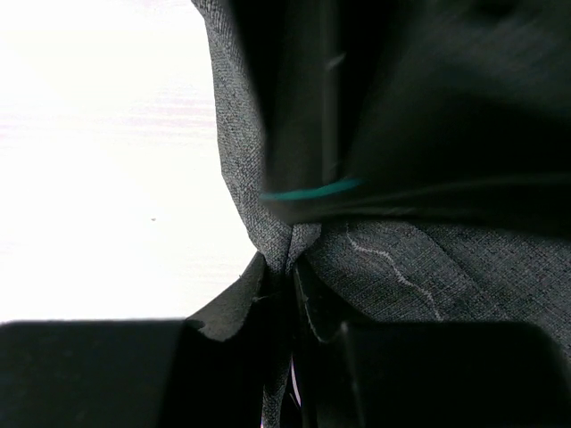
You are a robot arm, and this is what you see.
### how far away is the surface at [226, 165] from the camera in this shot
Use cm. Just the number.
15.1

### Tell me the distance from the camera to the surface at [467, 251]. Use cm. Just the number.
14.1

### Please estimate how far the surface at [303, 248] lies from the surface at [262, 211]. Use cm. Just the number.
2.3

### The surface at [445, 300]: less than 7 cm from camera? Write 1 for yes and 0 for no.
0

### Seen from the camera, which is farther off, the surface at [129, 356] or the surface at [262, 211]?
surface at [262, 211]

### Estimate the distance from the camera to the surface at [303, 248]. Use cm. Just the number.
14.6

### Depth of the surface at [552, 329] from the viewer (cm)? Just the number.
13.3

